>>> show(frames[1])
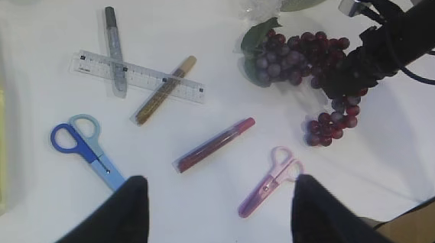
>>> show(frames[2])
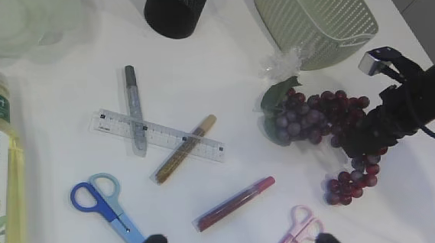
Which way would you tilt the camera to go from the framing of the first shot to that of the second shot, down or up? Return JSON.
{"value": "up"}
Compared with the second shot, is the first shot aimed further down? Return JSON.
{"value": "yes"}
